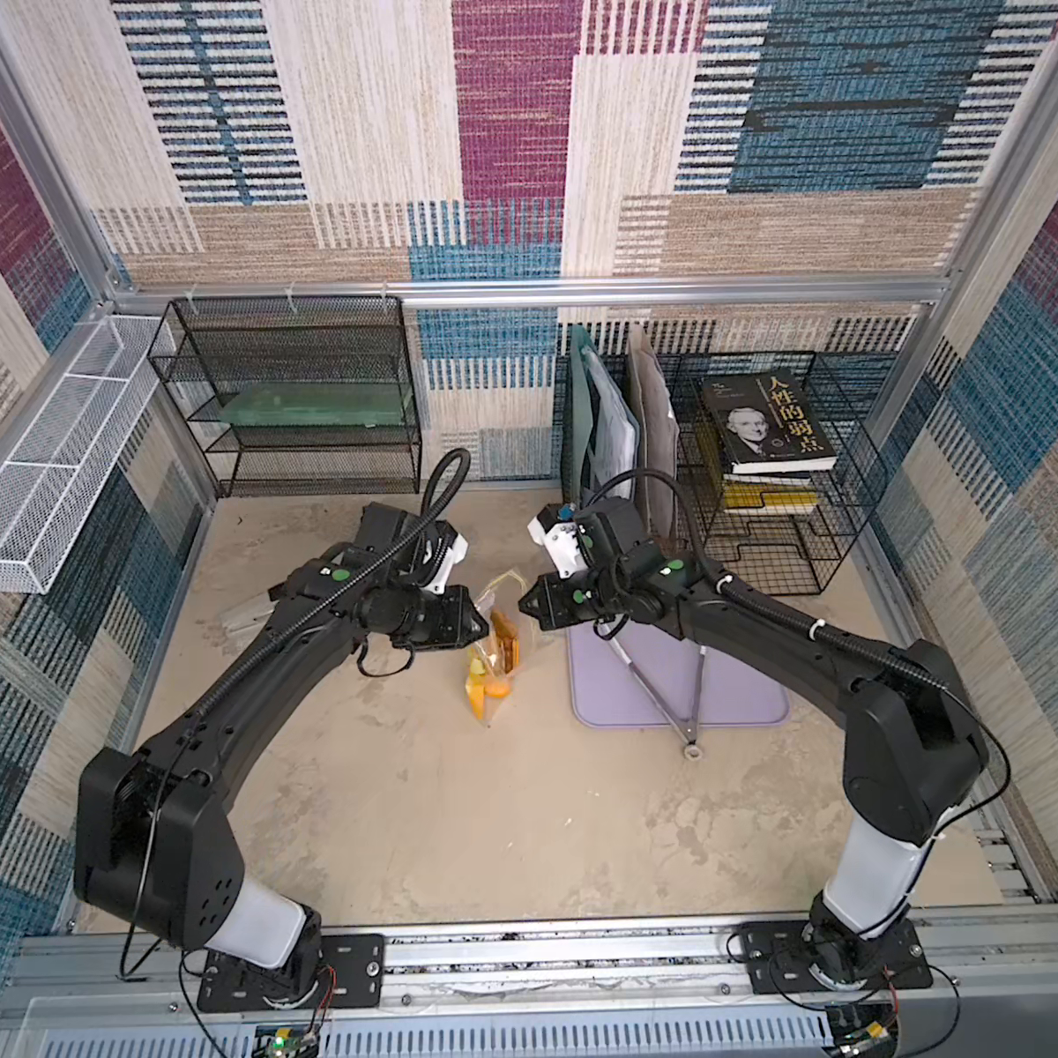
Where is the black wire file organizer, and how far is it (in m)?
(795, 450), 0.954 m
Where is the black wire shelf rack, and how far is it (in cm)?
(284, 396), 98.8 cm
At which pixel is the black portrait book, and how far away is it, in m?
(765, 424), 0.996 m
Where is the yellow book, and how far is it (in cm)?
(760, 494), 92.3 cm
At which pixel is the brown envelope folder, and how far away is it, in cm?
(654, 447), 102.4 cm
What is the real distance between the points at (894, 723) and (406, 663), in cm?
45.6
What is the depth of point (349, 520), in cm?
118.8
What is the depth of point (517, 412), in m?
1.161
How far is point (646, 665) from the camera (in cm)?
99.3
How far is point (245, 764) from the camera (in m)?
0.471
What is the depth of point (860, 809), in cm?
52.5
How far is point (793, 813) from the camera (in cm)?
86.0
